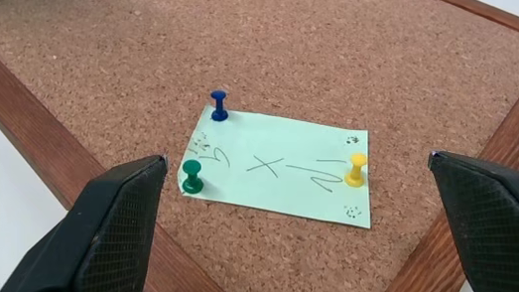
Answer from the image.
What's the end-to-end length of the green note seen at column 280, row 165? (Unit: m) It's 0.076 metres long.
